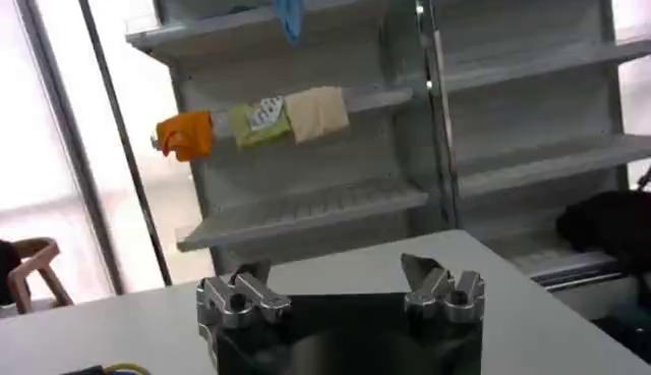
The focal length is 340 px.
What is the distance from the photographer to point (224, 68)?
57.21 inches

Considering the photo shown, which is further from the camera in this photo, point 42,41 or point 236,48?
point 42,41

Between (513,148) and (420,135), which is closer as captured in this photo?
(420,135)

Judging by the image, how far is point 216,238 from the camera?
3.842 feet

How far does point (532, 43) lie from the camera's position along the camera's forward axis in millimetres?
1442

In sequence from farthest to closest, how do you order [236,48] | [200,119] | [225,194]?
[225,194]
[236,48]
[200,119]

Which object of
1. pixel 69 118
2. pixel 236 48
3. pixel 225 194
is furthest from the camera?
pixel 69 118

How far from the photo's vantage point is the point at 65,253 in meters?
1.86

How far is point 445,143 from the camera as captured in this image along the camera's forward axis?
103.1 cm

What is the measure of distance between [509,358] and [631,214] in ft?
4.18

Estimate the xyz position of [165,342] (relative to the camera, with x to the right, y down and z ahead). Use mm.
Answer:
(-226, 204, 460)

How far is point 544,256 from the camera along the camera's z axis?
1.33 m

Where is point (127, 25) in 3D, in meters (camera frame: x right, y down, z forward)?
(-0.946, -0.784, 1.560)

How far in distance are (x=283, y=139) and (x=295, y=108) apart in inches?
4.29

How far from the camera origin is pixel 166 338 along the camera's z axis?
47.1 cm

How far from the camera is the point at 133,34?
111.5 centimetres

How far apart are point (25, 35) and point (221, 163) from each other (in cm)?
117.6

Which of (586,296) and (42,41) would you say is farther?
(42,41)

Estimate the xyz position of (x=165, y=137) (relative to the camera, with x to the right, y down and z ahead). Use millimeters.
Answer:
(-548, -189, 1118)

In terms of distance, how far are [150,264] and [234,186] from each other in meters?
0.77

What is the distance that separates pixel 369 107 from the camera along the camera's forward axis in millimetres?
1132

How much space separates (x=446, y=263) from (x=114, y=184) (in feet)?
5.95

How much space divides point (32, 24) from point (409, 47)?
1.80 metres
